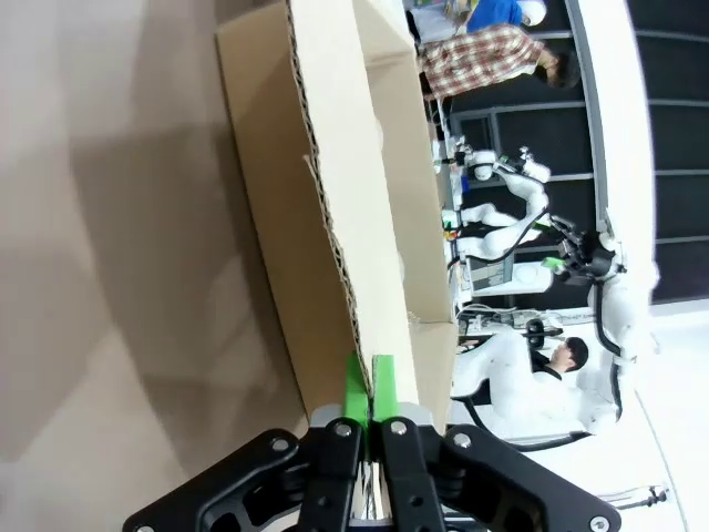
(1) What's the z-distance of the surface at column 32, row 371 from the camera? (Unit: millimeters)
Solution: 109 millimeters
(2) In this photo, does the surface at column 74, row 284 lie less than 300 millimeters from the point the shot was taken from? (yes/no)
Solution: Yes
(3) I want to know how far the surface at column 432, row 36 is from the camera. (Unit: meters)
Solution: 2.253 meters
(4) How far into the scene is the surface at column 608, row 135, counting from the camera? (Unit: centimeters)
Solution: 364.7 centimeters
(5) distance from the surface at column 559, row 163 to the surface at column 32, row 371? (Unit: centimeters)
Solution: 495.2 centimeters
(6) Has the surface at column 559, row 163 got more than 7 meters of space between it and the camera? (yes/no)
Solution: No
